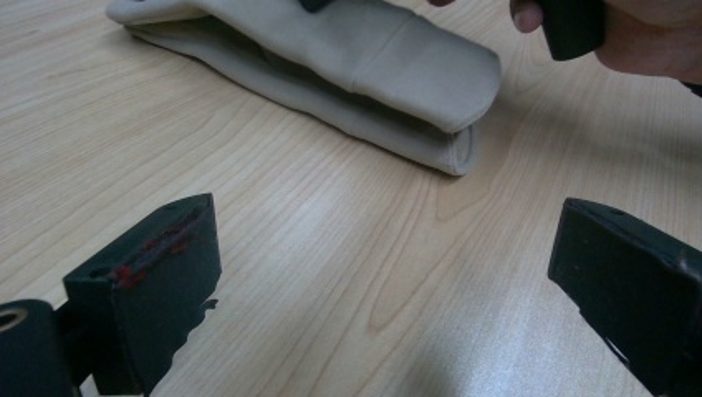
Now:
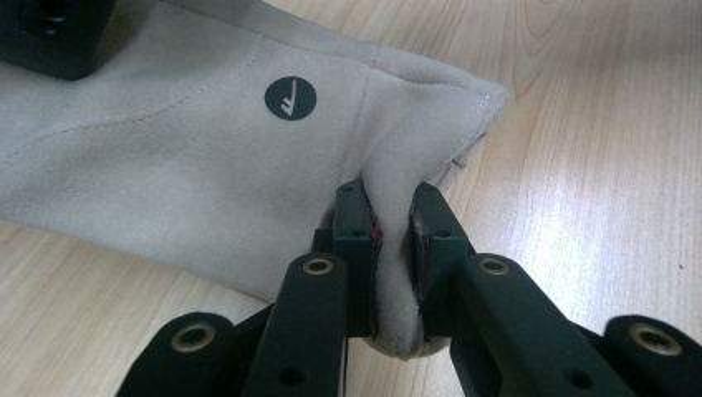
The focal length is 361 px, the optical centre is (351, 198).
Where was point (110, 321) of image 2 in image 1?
[120, 145]
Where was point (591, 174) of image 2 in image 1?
[571, 150]
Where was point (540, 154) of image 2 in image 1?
[530, 129]
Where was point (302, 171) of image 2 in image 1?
[340, 59]
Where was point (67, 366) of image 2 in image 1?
[65, 165]
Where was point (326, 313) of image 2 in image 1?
on the gripper
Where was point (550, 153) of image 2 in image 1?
[539, 130]
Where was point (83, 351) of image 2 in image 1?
[85, 158]
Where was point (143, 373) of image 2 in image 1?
on the gripper
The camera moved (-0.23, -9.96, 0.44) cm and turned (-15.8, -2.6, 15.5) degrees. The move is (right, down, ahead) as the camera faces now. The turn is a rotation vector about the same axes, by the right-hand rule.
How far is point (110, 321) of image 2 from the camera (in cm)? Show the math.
Match in image 1: (120, 145)
Lens distortion: small
With the camera's turn undone = (120, 145) rotated by (15.8, 2.6, -15.5) degrees = (111, 107)
Disparity in y = 107 − 321 = -214 px
Pixels from centre = 107 − 198 = -91 px
Depth = (focal length × move down − pixels from centre × move ahead) ÷ disparity = (361 × (-9.96) − (-91) × 0.44) ÷ (-214) = (-3595.56 − (-40.04)) ÷ (-214) = -3555.52 ÷ (-214) = 16.6 cm
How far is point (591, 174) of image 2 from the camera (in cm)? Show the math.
Match in image 1: (571, 150)
Lens distortion: small
With the camera's turn undone = (571, 150) rotated by (15.8, 2.6, -15.5) degrees = (581, -30)
Disparity in y = -30 − 174 = -204 px
Pixels from centre = -30 − 198 = -228 px
Depth = (focal length × move down − pixels from centre × move ahead) ÷ disparity = (361 × (-9.96) − (-228) × 0.44) ÷ (-204) = (-3595.56 − (-100.32)) ÷ (-204) = -3495.24 ÷ (-204) = 17.1 cm
